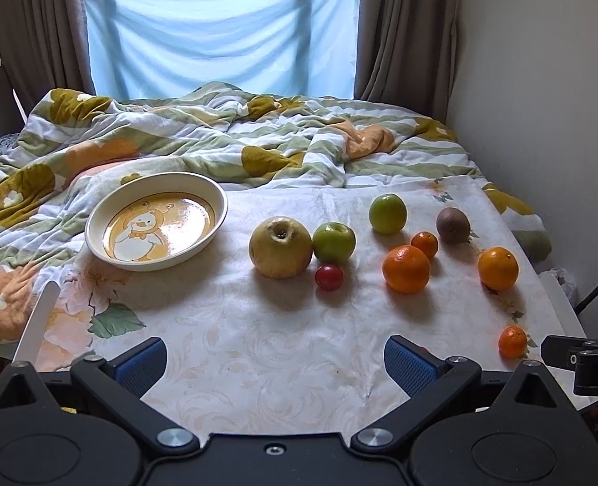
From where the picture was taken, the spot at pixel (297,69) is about 147.0cm away.
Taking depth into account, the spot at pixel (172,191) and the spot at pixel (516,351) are 49.9cm apart.
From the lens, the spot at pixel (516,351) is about 29.9cm away.
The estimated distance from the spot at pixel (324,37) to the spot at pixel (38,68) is 131.7cm.
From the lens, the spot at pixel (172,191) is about 47.8cm away.
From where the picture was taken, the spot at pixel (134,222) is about 42.9cm away.
